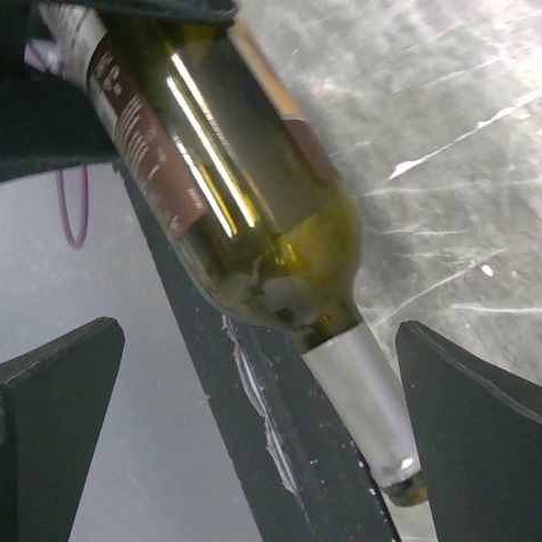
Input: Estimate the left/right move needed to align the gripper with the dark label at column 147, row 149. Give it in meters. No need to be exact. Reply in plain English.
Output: Looks like 0.04 metres to the left.
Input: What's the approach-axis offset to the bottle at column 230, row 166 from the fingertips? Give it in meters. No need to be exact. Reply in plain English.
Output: About 0.06 metres.
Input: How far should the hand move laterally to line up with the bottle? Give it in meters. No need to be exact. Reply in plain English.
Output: About 0.01 metres to the left.
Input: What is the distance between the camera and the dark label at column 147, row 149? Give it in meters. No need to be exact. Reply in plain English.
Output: It's about 0.18 metres away.
